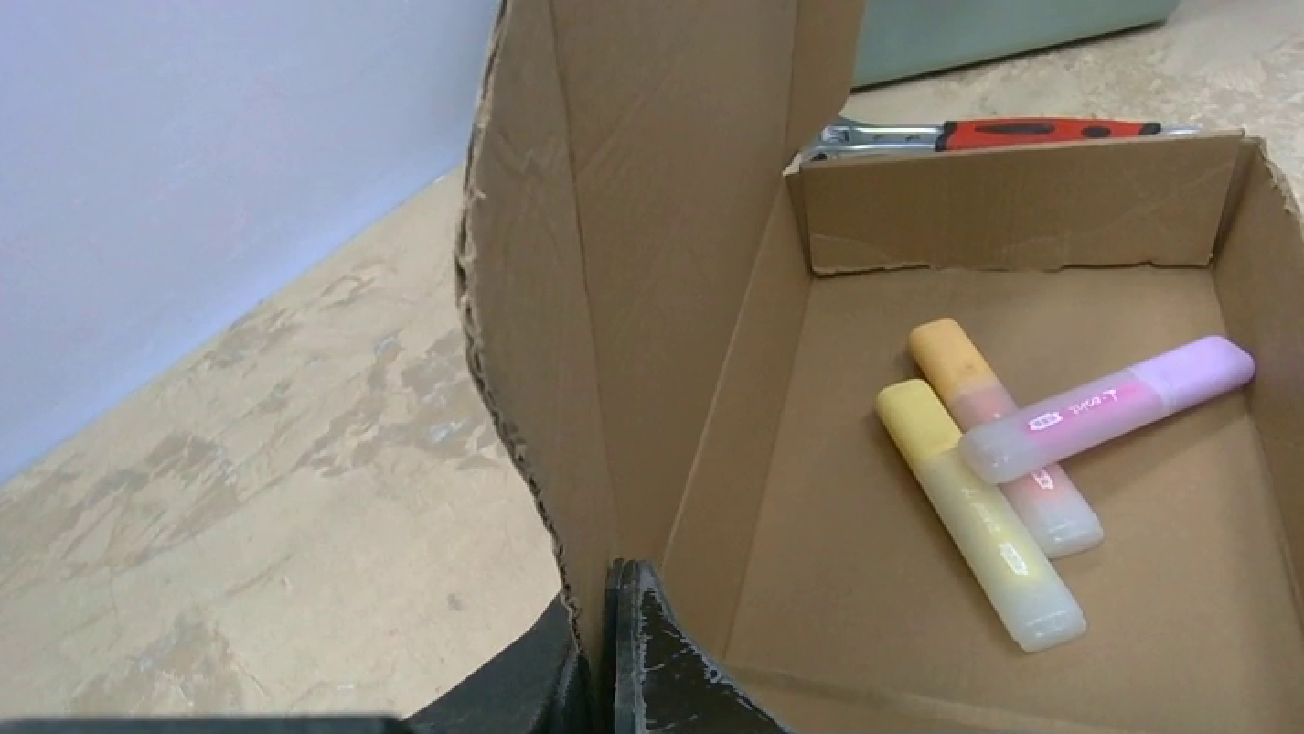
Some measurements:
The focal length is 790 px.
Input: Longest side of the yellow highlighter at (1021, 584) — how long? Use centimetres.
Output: Looks like 11cm.
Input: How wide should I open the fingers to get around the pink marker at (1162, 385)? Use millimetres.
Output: I'd put it at 21mm.
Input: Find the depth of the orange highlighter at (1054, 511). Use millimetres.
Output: 267mm, roughly.
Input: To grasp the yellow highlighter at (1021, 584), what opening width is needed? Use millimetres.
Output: Around 22mm across.
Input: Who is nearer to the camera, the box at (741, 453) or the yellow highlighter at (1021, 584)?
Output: The yellow highlighter is nearer.
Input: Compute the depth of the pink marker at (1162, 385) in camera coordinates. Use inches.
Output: Its depth is about 11in.
